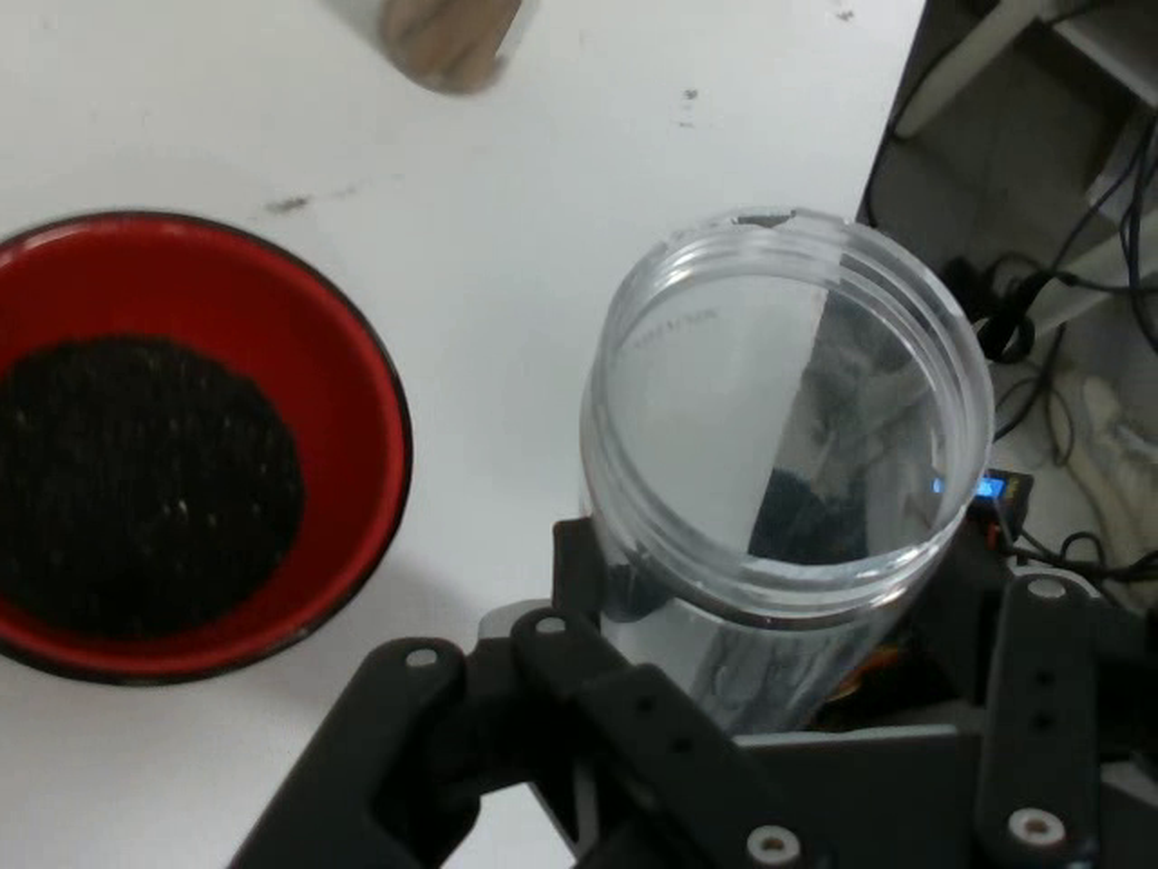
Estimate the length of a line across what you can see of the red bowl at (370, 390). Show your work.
Real span ≈ 14.9 cm
Edge pixels: (205, 221), (205, 676)
Span in pixels = 676 - 221 = 455 px
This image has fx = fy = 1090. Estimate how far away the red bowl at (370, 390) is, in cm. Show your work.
Depth = focal length × real span / span in pixels = 1090 × 14.9 / 455 = 35.7 cm
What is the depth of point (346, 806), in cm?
11.0
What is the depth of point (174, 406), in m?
0.379
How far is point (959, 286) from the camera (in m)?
1.322
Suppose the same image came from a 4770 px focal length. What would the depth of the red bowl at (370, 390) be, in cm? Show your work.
Depth = focal length × real span / span in pixels = 4770 × 14.9 / 455 = 156.2 cm
